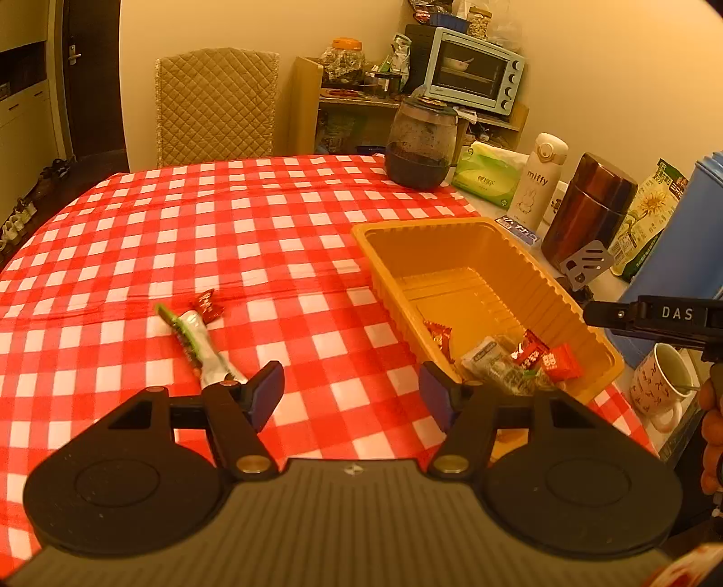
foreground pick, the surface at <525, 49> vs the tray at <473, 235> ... the tray at <473, 235>
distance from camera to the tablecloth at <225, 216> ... 450 millimetres
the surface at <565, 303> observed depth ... 328 millimetres
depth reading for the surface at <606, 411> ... 290 millimetres
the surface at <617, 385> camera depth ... 318 millimetres
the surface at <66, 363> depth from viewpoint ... 239 millimetres
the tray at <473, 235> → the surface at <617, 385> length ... 286 millimetres
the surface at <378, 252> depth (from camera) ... 375 millimetres
